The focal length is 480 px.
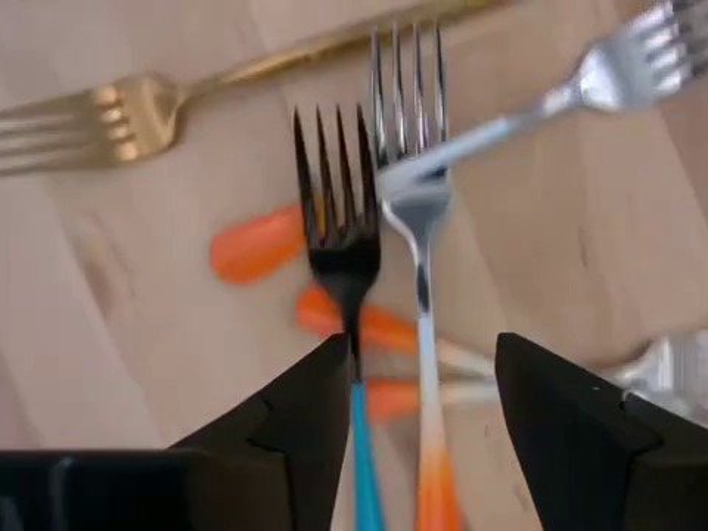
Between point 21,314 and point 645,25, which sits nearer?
point 645,25

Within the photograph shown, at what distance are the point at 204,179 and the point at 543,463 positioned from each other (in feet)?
0.463

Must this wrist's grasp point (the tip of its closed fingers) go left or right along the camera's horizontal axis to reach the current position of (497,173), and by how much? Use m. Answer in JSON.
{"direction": "right", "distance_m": 0.032}

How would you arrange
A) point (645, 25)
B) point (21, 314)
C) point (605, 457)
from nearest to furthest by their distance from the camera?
point (605, 457) < point (645, 25) < point (21, 314)

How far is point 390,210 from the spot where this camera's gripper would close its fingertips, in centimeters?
7.1

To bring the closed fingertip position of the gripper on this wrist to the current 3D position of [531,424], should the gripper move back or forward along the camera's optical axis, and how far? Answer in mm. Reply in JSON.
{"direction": "back", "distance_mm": 23}

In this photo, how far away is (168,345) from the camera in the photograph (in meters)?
0.182

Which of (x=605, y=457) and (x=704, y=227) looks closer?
(x=605, y=457)

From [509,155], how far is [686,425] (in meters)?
0.117

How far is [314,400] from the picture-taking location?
7.2cm

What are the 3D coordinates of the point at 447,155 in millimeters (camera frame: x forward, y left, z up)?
(161, -32, 37)

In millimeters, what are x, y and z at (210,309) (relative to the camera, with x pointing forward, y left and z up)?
(179, 52, -16)

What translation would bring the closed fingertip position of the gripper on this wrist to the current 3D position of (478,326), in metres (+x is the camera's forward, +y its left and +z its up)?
(0.063, -0.028, -0.003)

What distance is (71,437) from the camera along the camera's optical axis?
190 millimetres

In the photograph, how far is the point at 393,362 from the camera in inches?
6.89

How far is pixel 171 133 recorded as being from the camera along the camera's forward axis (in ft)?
0.551

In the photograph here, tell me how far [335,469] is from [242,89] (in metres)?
0.131

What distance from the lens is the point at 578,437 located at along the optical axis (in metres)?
0.070

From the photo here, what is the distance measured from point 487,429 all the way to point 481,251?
0.221ft

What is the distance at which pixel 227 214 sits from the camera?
0.173 metres

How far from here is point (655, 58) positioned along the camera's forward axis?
15.4 centimetres

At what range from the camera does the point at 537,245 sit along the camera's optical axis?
0.543ft

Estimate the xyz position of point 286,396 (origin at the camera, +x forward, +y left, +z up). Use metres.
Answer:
(0.073, 0.010, -0.020)

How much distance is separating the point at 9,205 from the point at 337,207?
11.9 centimetres

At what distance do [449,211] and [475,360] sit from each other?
5.5 centimetres

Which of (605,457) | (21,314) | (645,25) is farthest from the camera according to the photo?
(21,314)
